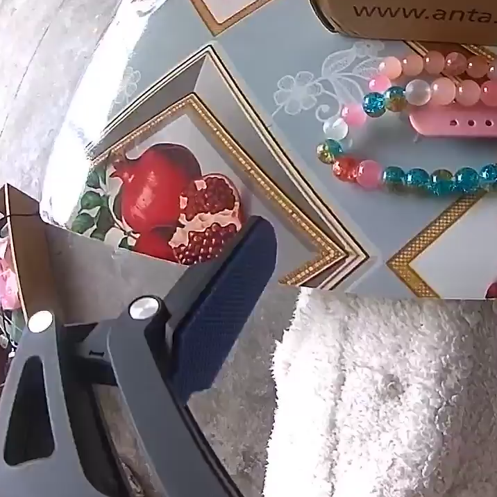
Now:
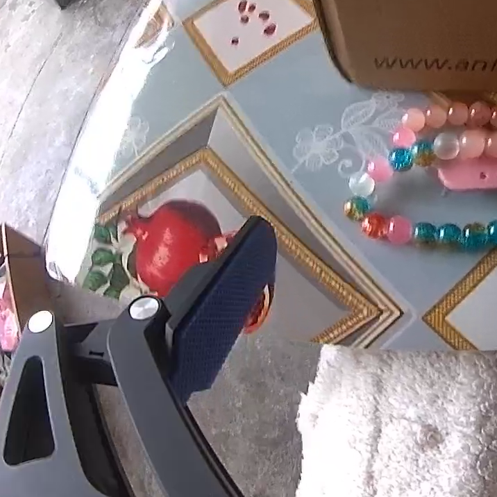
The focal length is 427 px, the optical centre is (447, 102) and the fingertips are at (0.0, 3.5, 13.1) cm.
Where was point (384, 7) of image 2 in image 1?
out of view
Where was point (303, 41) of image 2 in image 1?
out of view
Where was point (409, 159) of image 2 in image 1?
[382, 104]
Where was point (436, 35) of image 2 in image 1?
out of view
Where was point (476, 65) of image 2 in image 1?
[453, 15]
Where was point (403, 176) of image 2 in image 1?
[376, 121]
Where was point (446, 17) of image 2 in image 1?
out of view
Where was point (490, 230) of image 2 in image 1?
[458, 177]
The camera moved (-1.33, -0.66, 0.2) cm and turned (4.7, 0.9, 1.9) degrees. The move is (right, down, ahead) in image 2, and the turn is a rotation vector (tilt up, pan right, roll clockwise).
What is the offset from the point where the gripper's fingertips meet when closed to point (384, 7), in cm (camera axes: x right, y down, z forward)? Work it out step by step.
In image 1: out of view, so can't triangulate
Depth ≈ 15.3 cm
Right of the camera = (x − centre x) × depth ÷ focal length = (384 − 447) × 15.3 ÷ 427 = -2.3 cm
Down from the camera = (y − centre y) × depth ÷ focal length = (7 − 102) × 15.3 ÷ 427 = -3.4 cm
From the fingertips = (right, down, depth) − fingertips = (-2.3, -3.4, 15.3) − (0.0, 3.5, 13.1) = (-2.3, -6.9, 2.2) cm
Between the fingers? no
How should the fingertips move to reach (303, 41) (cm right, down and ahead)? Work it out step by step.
In image 1: out of view, so can't triangulate
Depth ≈ 21.4 cm
Right of the camera ≈ -7.6 cm
Down from the camera ≈ -3.2 cm
From the fingertips = (right, down, depth) − fingertips = (-7.6, -3.2, 21.4) − (0.0, 3.5, 13.1) = (-7.6, -6.7, 8.3) cm
Between the fingers? no
